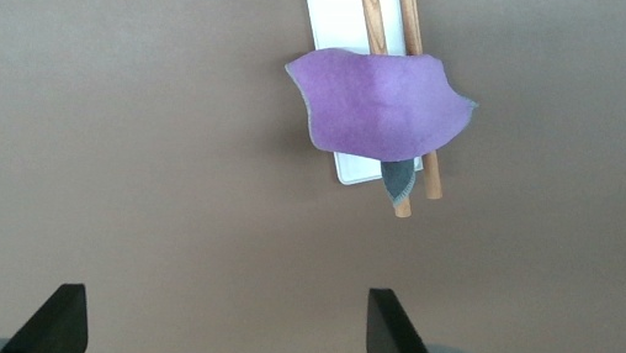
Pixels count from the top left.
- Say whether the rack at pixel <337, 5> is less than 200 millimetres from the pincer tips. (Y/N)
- N
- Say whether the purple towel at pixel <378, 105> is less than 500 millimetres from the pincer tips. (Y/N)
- Y
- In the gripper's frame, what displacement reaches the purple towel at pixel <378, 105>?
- right 115 millimetres / up 65 millimetres / forward 263 millimetres
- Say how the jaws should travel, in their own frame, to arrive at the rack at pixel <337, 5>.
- right 96 millimetres / up 172 millimetres / forward 379 millimetres
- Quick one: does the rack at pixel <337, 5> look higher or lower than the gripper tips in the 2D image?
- higher
